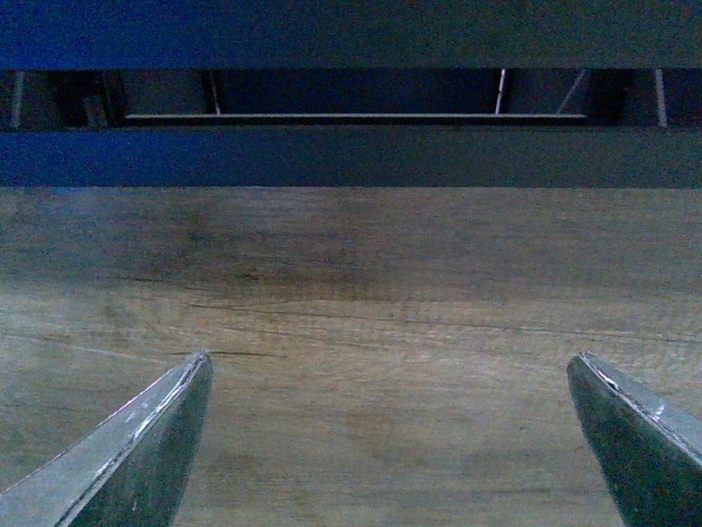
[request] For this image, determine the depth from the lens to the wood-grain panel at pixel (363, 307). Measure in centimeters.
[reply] Around 28 centimeters.
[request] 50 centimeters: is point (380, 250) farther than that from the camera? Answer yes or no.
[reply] No.
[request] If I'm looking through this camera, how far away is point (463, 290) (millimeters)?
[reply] Around 269 millimeters.
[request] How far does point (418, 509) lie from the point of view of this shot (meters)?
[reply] Around 0.36 meters.
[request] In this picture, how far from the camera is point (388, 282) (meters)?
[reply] Around 0.27 meters.
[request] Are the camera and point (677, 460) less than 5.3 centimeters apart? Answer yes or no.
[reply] No.
